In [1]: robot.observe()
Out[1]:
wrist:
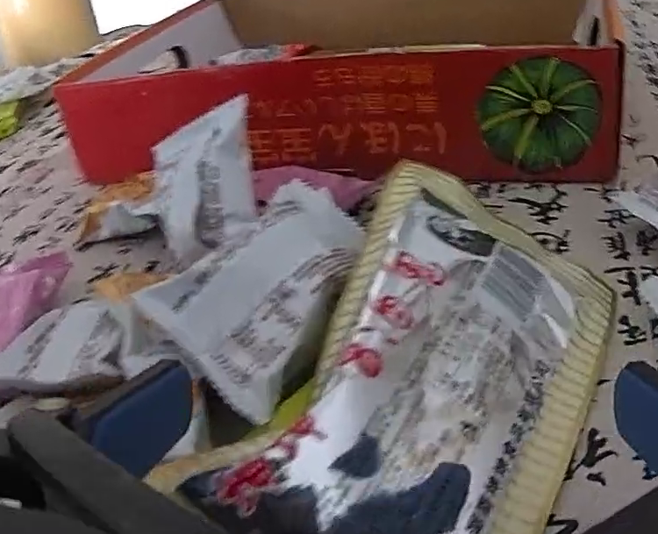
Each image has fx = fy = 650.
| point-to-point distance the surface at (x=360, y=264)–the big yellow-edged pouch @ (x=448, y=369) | 4 cm. |
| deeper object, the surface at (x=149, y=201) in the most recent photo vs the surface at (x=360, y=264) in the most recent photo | The surface at (x=149, y=201) in the most recent photo. |
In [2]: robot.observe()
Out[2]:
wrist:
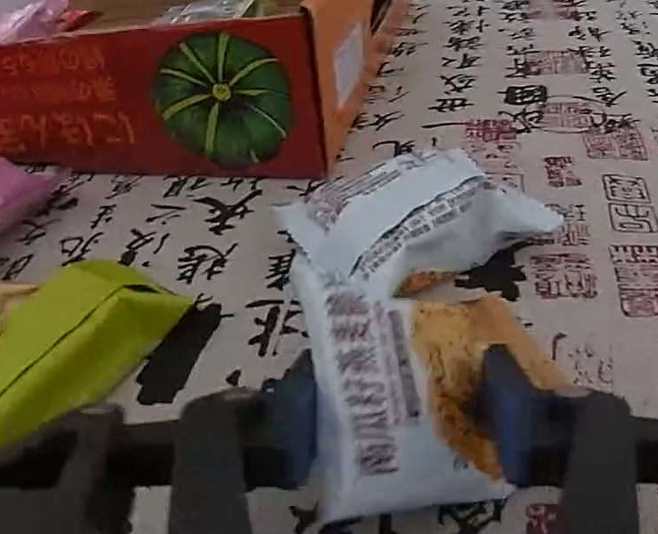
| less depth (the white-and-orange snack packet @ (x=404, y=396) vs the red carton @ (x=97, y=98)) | The white-and-orange snack packet. |
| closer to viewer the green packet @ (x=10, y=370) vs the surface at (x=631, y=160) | The green packet @ (x=10, y=370). |
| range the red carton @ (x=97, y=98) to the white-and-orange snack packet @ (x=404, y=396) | 20 cm. |
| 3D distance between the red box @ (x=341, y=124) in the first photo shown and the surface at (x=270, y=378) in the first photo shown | 17 cm. |
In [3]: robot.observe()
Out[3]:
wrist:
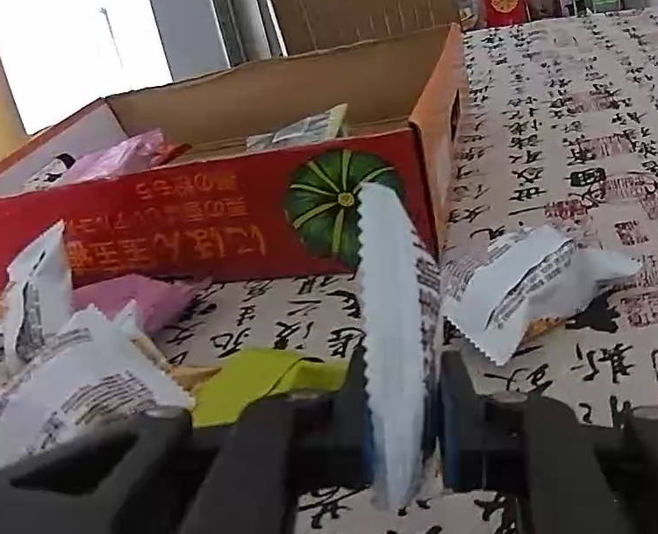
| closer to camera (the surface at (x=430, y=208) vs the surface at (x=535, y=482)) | The surface at (x=535, y=482). |
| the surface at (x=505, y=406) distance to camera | 9 cm. |
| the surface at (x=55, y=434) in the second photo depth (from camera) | 8 cm. |
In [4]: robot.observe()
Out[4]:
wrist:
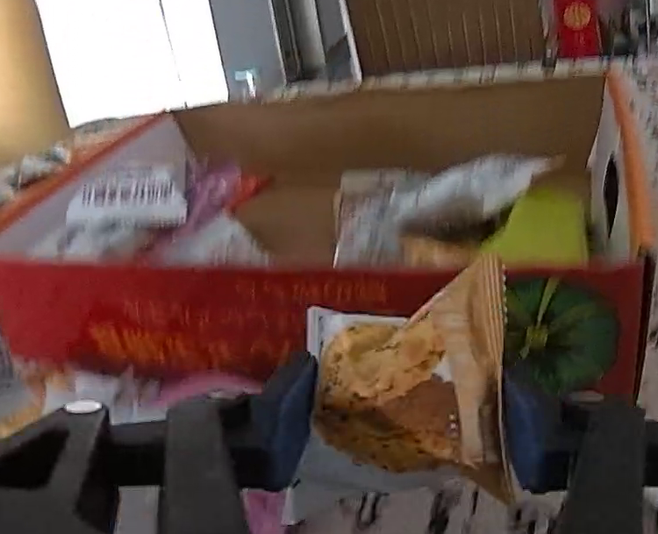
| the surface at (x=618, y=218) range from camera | 27 cm. |
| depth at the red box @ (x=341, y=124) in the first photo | 32 cm. |
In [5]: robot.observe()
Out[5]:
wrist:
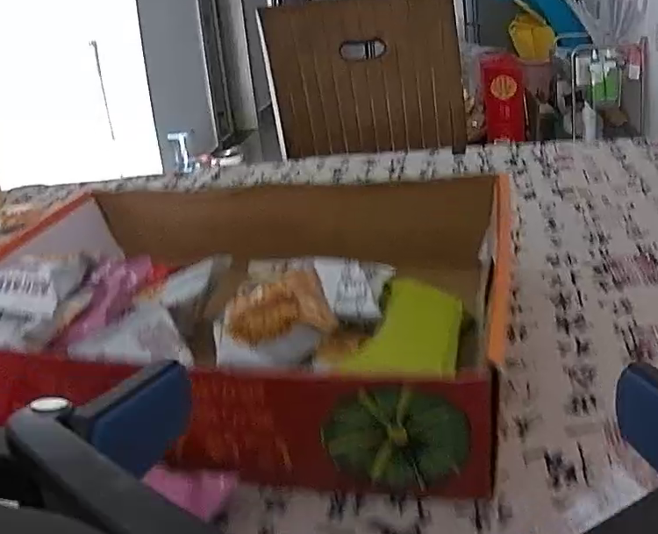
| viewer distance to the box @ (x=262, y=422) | 26 cm. |
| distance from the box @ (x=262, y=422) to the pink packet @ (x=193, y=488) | 5 cm. |
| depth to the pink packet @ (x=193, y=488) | 27 cm. |
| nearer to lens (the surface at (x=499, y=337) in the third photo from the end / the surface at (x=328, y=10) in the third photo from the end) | The surface at (x=499, y=337) in the third photo from the end. |
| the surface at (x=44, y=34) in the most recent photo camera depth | 276 cm. |
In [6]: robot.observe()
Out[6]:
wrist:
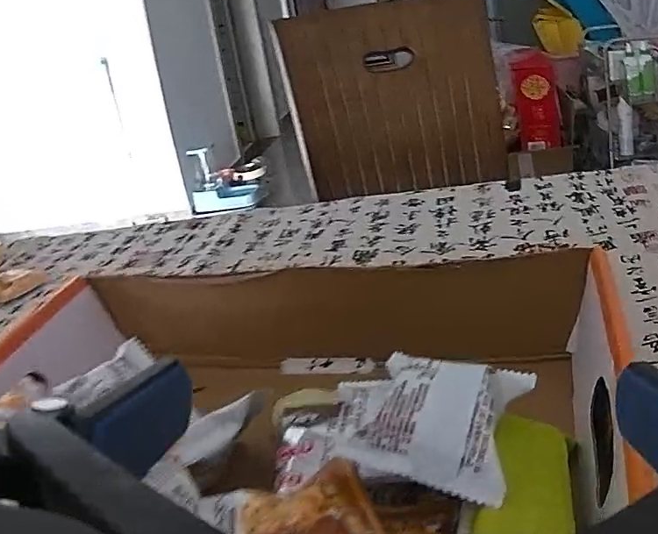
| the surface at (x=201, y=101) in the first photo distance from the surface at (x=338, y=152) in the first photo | 8 cm. |
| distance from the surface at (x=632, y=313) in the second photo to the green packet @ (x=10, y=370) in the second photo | 19 cm. |
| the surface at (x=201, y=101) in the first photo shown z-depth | 34 cm. |
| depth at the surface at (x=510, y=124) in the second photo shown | 28 cm. |
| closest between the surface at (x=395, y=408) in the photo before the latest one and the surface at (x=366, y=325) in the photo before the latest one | The surface at (x=395, y=408) in the photo before the latest one. |
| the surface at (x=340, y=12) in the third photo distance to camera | 127 cm. |
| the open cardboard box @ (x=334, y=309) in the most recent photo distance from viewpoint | 38 cm. |
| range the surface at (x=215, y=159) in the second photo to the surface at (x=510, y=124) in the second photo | 13 cm. |
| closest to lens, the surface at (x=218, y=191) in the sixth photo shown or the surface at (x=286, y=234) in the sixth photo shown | The surface at (x=286, y=234) in the sixth photo shown. |
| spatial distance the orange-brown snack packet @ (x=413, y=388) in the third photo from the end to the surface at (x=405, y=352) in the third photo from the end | 1 cm. |
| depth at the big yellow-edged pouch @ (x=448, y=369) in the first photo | 17 cm. |
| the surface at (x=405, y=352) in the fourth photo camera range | 13 cm. |
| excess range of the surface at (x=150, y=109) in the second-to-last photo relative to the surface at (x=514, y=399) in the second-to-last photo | 256 cm. |
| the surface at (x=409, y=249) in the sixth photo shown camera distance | 54 cm. |
